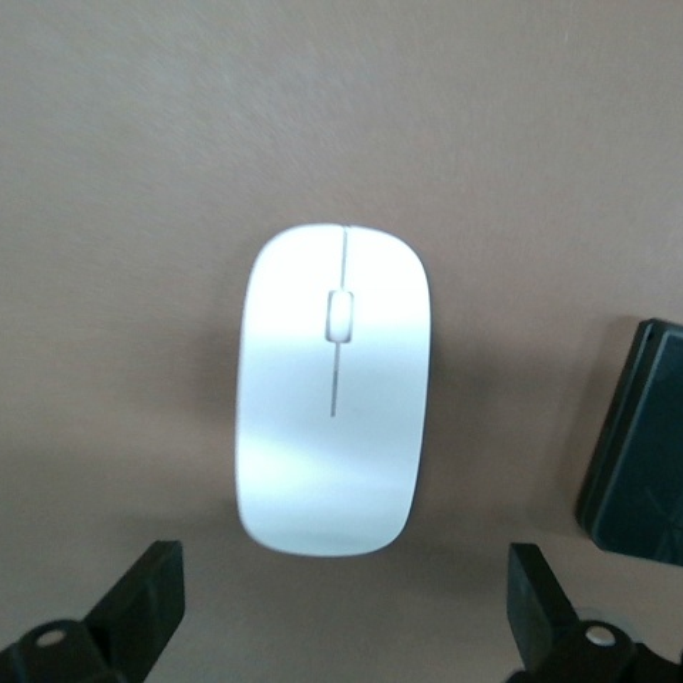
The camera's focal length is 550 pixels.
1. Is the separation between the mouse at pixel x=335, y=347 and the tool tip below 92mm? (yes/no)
yes
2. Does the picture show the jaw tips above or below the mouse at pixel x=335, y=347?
below
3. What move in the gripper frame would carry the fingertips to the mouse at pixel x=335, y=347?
left by 4mm; up by 62mm; forward by 7mm
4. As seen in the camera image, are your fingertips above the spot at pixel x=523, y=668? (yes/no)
yes
